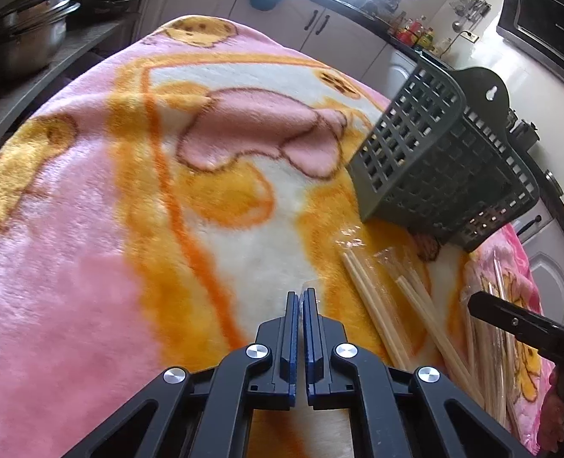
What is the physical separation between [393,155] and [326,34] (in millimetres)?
1292

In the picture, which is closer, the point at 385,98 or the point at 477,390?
the point at 477,390

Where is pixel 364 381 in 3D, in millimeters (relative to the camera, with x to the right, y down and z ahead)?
(22, 42, 61)

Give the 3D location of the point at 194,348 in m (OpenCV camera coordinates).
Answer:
(-0.037, 0.049, 0.096)

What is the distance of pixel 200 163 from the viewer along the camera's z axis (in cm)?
15.7

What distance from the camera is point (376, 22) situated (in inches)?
45.87

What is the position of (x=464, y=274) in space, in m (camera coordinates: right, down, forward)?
(0.185, 0.045, 0.216)

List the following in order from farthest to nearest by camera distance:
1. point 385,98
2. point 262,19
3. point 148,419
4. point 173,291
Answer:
point 262,19
point 385,98
point 173,291
point 148,419

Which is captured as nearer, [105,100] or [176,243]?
[176,243]

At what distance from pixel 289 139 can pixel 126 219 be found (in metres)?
0.143

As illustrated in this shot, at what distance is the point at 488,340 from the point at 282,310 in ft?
0.666

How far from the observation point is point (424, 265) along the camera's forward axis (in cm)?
19.3

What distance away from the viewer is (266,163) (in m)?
0.181

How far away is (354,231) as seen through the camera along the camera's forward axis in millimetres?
179

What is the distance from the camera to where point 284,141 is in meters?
0.205

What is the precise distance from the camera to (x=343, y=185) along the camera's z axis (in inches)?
8.16

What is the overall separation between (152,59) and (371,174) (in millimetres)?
256

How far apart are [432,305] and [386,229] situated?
70 mm

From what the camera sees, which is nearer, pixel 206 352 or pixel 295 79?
pixel 206 352

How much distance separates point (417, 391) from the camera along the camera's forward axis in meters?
0.057

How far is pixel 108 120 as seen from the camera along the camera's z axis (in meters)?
0.141

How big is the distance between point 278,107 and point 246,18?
1.137m

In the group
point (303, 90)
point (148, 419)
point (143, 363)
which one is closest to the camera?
point (148, 419)
